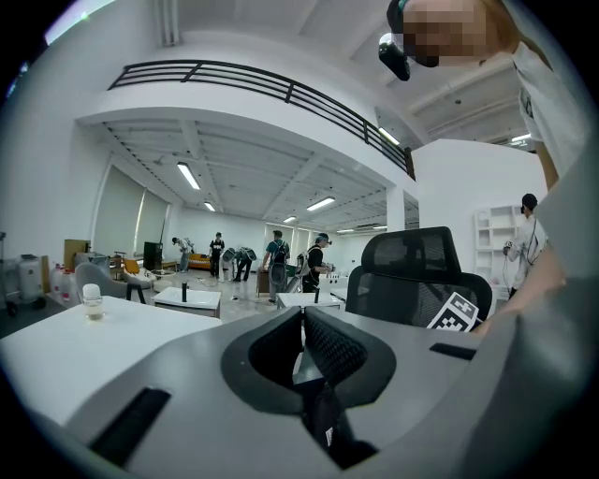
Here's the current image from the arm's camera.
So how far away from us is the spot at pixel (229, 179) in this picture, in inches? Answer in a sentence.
The spot at pixel (229, 179) appears at a camera distance of 123.3 inches.
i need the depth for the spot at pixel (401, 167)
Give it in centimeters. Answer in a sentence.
The distance between the lens and the spot at pixel (401, 167) is 261.5 centimeters.
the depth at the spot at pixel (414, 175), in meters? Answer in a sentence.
From where the picture was taken, the spot at pixel (414, 175) is about 2.661 meters away.
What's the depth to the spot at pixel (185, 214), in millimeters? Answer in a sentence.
In camera coordinates, the spot at pixel (185, 214) has a depth of 4528 millimeters.
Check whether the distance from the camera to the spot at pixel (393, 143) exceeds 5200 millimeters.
No
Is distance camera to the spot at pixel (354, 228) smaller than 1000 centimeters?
Yes
